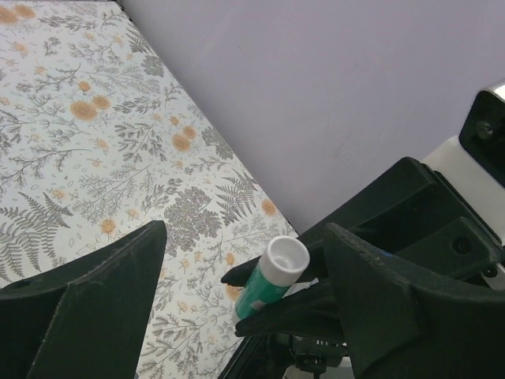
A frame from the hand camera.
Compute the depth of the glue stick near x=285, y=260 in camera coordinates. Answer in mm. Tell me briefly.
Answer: The z-distance from the camera to the glue stick near x=285, y=260 is 138 mm.
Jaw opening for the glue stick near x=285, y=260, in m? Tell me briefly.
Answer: The span of the glue stick near x=285, y=260 from edge to edge is 0.017 m.
